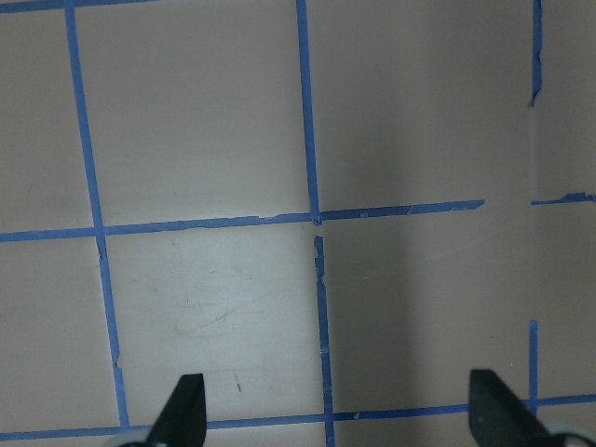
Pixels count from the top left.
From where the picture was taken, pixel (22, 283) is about 49 centimeters away.
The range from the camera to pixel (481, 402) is 13 centimeters.
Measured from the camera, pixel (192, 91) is 46 centimeters away.
